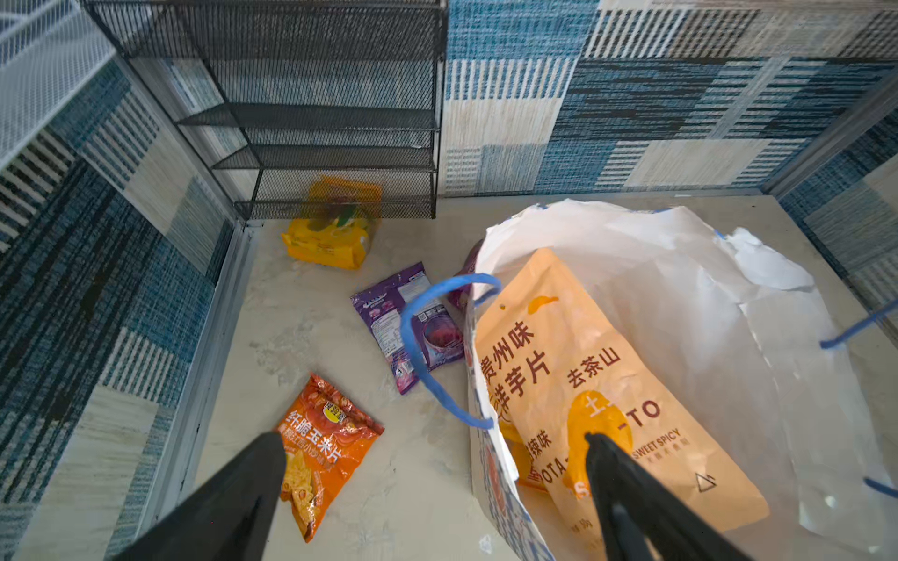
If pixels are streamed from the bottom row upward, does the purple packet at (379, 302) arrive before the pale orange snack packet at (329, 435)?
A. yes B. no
B

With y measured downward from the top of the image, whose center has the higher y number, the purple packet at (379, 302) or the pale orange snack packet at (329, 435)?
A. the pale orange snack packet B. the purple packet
A

